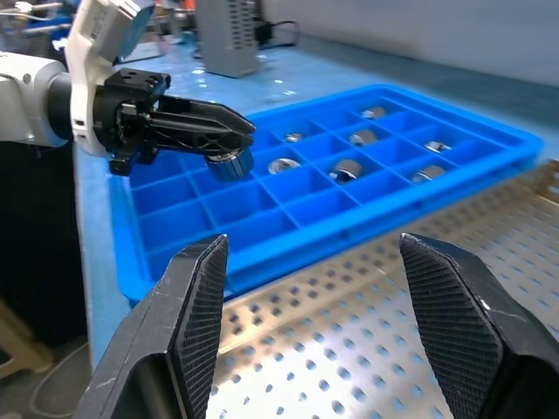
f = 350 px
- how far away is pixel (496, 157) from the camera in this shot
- Approx. 28.9 cm.
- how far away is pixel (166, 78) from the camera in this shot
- Approx. 27.9 cm.
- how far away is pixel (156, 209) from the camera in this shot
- Approx. 33.1 cm.
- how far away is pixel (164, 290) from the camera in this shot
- Approx. 7.2 cm.
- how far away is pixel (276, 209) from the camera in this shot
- Approx. 28.2 cm.
